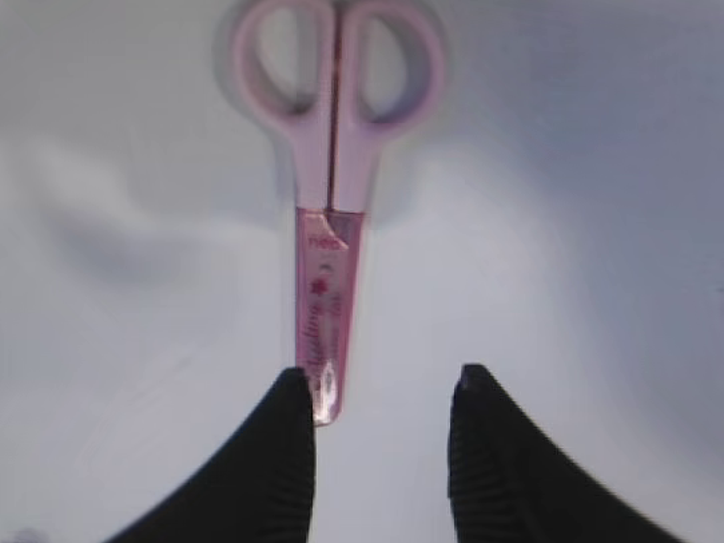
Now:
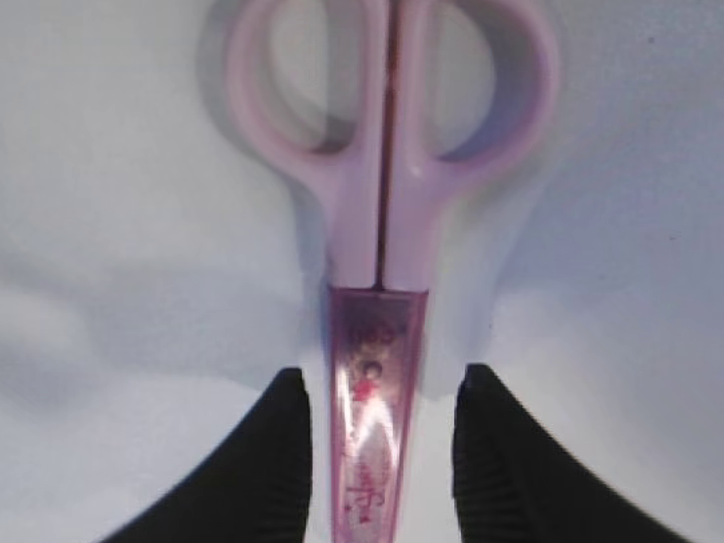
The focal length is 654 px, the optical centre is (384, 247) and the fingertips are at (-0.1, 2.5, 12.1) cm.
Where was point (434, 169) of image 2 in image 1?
[365, 127]
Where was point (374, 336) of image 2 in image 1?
[326, 244]
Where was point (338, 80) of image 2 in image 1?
[304, 68]
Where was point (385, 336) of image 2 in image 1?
[334, 244]
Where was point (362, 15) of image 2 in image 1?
[318, 24]
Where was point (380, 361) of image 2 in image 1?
[330, 263]
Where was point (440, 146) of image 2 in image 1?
[371, 113]
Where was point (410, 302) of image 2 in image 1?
[352, 220]
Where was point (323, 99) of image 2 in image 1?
[294, 80]
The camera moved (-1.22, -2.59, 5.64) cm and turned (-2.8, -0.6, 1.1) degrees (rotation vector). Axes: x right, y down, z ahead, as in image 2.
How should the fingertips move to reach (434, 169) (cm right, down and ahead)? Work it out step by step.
Match in image 1: (365, 127)
Lens distortion: small
Corrected for the turn = (365, 127) rotated by (2.8, 0.6, -1.1) degrees = (369, 94)
Disparity in y = 94 - 169 = -75 px
Pixels from centre = 94 - 247 = -153 px
Depth = (focal length * move down - pixels from centre * move ahead) / disparity = (654 * (-2.59) - (-153) * 5.64) / (-75) = (-1693.86 - (-862.92)) / (-75) = -830.94 / (-75) = 11.1 cm
Right of the camera = (x - centre x) * depth / focal length = (434 - 384) * 11.1 / 654 = 0.8 cm
Down from the camera = (y - centre y) * depth / focal length = (169 - 247) * 11.1 / 654 = -1.3 cm
Offset = (right, down, depth) - fingertips = (0.8, -1.3, 11.1) - (-0.1, 2.5, 12.1) = (0.9, -3.8, -1.0) cm
Between the fingers? no
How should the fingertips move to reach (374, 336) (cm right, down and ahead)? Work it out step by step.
Match in image 1: (326, 244)
Lens distortion: small
Corrected for the turn = (326, 244) rotated by (2.8, 0.6, -1.1) degrees = (332, 213)
Disparity in y = 213 - 336 = -123 px
Pixels from centre = 213 - 247 = -34 px
Depth = (focal length * move down - pixels from centre * move ahead) / disparity = (654 * (-2.59) - (-34) * 5.64) / (-123) = (-1693.86 - (-191.76)) / (-123) = -1502.1 / (-123) = 12.2 cm
Right of the camera = (x - centre x) * depth / focal length = (374 - 384) * 12.2 / 654 = -0.2 cm
Down from the camera = (y - centre y) * depth / focal length = (336 - 247) * 12.2 / 654 = 1.7 cm
Offset = (right, down, depth) - fingertips = (-0.2, 1.7, 12.2) - (-0.1, 2.5, 12.1) = (-0.1, -0.8, 0.1) cm
Between the fingers? yes
